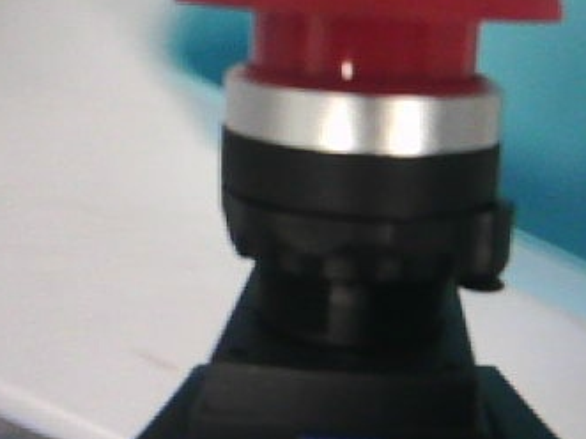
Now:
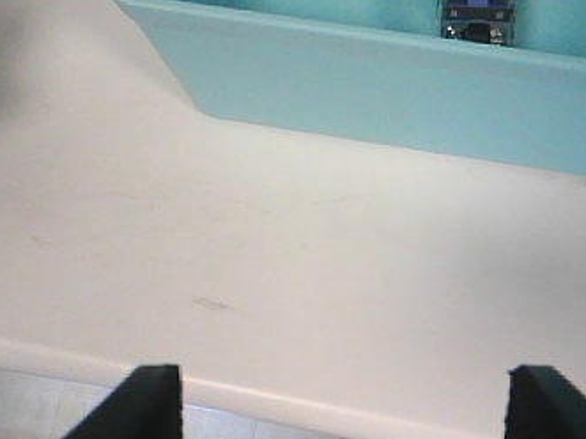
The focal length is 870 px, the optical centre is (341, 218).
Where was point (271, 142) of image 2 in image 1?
hidden
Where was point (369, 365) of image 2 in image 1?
out of view
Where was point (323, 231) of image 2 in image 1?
hidden
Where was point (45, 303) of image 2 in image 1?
out of view
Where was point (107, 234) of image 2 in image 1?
[64, 251]
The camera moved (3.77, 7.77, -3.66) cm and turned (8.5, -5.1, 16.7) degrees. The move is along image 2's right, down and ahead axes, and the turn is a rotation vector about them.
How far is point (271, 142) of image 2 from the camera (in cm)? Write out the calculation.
Match in image 1: hidden, so can't triangulate
Estimated depth ≈ 37.1 cm
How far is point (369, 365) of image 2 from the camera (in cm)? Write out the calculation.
Match in image 1: out of view, so can't triangulate
Estimated depth ≈ 34.3 cm
